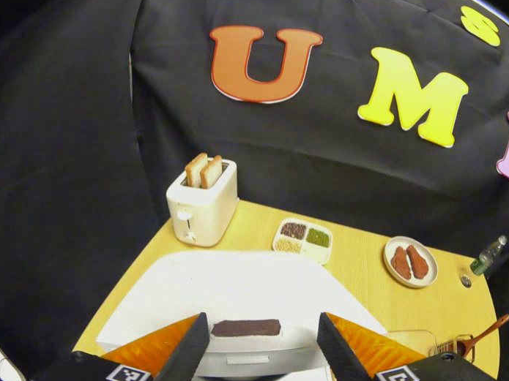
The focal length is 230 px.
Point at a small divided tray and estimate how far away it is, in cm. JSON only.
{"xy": [301, 236], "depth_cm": 59.8}
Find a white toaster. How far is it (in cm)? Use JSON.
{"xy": [201, 205], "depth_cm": 46.6}
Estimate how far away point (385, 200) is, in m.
0.721
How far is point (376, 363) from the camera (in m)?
0.084
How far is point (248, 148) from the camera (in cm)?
70.3
